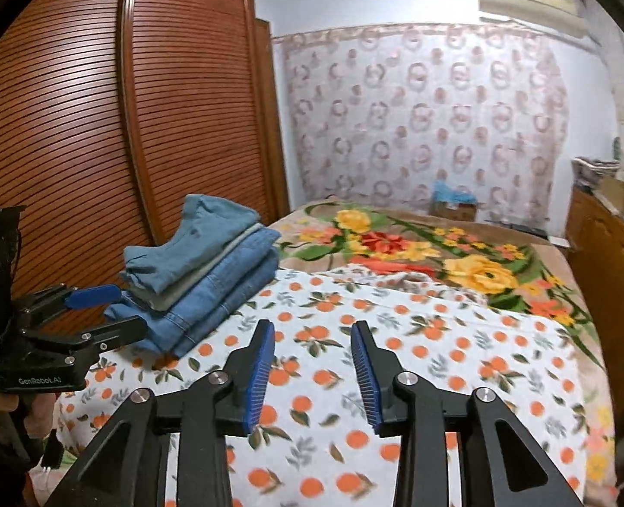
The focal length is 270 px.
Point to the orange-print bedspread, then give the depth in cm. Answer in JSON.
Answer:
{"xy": [422, 355], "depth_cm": 32.3}

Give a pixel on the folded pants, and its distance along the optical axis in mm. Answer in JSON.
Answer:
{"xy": [202, 242], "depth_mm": 408}

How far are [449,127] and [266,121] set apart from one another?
4.198 ft

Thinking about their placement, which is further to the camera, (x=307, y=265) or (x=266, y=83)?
(x=266, y=83)

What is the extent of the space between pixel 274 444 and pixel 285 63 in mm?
2566

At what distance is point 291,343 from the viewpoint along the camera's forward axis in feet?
1.228

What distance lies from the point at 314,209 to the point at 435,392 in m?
1.443

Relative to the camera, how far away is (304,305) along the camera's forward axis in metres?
0.445

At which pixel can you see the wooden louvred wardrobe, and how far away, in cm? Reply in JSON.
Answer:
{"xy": [98, 117], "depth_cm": 60.5}

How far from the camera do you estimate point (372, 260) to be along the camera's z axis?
1.066m

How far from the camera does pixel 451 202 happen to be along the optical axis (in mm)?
1683

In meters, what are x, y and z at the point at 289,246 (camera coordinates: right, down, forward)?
(-0.093, -0.028, 1.128)

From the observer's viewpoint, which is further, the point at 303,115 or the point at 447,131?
the point at 303,115

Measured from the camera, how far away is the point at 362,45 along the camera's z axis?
63.56 inches

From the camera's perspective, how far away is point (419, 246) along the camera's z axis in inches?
44.95

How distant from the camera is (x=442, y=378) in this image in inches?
11.22

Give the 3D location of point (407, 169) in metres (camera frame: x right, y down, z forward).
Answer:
(0.730, -0.642, 1.936)

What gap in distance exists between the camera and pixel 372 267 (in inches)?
39.88

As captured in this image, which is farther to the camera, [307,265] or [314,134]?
[314,134]

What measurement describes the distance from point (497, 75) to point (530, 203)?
94.6cm
